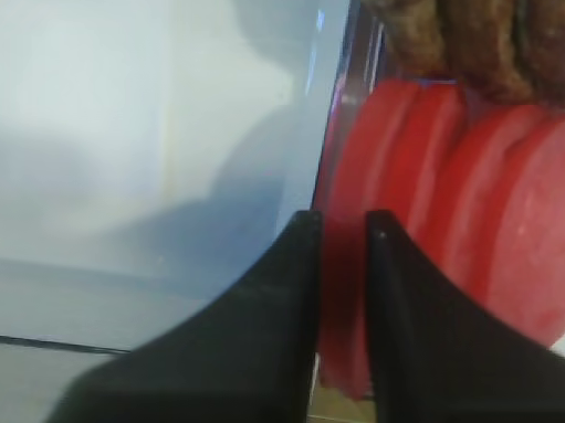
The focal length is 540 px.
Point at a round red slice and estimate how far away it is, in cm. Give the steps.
Pixel: (366, 152)
Edge pixels: (332, 384), (384, 82)
Apparent size = sqrt((384 - 332)^2 + (384 - 82)^2) = 306 px
Real size ≈ 7.3 cm
Distance from the camera = focal length * real size / apparent size = 540 * 7.3 / 306 = 12.9 cm
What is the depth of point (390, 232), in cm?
10.5
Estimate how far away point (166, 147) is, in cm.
18.2
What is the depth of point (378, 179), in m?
0.124
